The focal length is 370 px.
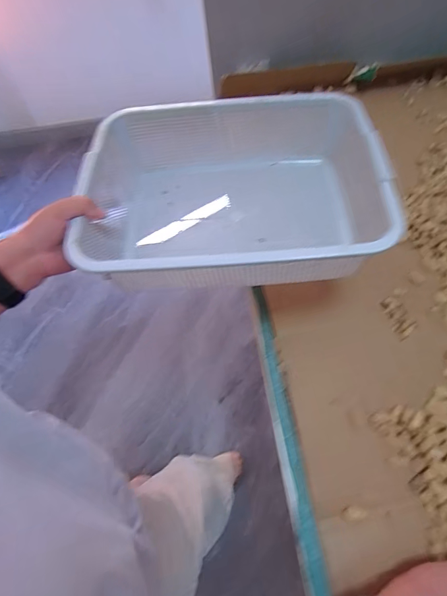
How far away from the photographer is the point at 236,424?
125.3 centimetres

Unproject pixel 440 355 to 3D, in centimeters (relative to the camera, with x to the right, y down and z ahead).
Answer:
(30.9, 7.2, 51.8)

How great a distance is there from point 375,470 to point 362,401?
8.0 cm

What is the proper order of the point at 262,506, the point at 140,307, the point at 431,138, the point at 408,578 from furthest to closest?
the point at 140,307 > the point at 262,506 > the point at 431,138 > the point at 408,578

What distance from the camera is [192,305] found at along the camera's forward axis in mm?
1391

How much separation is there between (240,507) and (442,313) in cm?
89.4

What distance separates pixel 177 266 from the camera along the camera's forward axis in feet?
1.196

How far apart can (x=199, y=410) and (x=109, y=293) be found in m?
0.541

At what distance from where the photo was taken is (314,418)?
512 millimetres

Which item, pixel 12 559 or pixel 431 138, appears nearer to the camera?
pixel 12 559

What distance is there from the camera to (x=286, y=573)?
42.02 inches

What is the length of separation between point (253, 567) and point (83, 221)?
1.079m

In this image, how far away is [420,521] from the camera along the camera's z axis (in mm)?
467

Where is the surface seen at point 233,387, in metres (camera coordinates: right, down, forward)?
(0.043, 0.278, 1.301)

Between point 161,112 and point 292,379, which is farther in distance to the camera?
point 292,379

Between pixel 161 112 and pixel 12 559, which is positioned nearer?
pixel 12 559

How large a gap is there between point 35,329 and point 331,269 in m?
1.273

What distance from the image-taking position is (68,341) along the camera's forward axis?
1392 mm

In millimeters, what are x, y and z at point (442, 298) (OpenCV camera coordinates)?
(334, -7, 545)

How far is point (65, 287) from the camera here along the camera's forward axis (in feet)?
4.727

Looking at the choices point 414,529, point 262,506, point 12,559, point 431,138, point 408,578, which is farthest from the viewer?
point 262,506

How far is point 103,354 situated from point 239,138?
1.048m

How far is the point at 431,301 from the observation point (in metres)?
0.546
